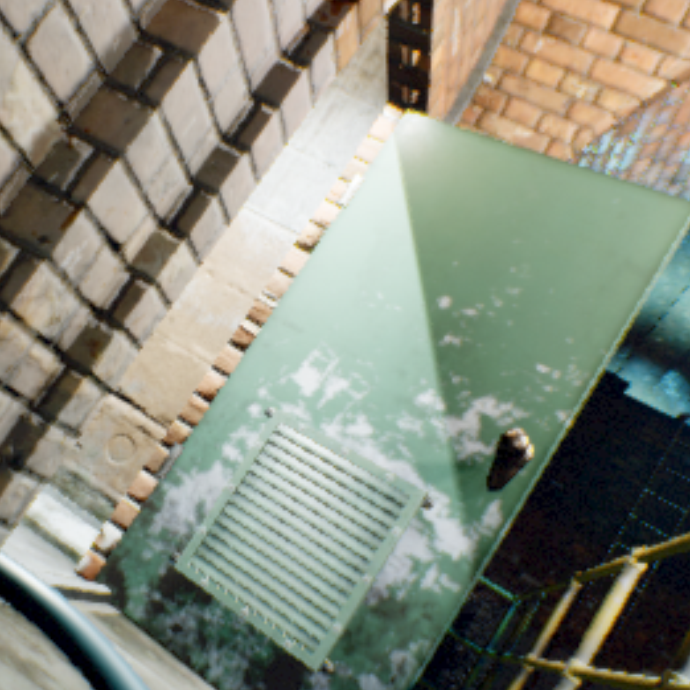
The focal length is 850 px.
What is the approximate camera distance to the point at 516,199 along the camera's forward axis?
3.07 m

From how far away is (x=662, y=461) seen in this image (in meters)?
9.29

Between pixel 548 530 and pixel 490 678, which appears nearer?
pixel 490 678

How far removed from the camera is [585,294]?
113 inches

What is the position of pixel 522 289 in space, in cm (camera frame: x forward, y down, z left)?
(292, -18, -56)

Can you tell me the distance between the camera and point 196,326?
11.4 ft

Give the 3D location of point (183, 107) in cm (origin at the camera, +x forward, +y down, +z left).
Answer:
(134, -38, 26)

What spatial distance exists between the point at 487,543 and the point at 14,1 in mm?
2047

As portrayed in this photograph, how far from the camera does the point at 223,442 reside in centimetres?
293

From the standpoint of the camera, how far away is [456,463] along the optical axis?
2726 millimetres

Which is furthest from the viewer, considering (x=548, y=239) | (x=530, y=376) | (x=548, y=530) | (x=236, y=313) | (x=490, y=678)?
(x=548, y=530)

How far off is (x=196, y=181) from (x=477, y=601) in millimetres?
8447

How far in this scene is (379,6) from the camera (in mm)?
1650

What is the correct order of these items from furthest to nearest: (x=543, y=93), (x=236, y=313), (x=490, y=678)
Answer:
1. (x=490, y=678)
2. (x=543, y=93)
3. (x=236, y=313)

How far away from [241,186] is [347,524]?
4.81ft

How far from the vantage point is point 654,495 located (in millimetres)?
9170

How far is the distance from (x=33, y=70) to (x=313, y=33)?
1.90 ft

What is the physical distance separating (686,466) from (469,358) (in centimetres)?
749

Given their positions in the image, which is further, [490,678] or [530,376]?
[490,678]

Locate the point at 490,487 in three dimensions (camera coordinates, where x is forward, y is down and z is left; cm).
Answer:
(265, 44, -43)

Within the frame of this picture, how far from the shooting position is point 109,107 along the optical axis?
1280mm

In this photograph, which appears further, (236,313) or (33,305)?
(236,313)

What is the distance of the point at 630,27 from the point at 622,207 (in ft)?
3.32
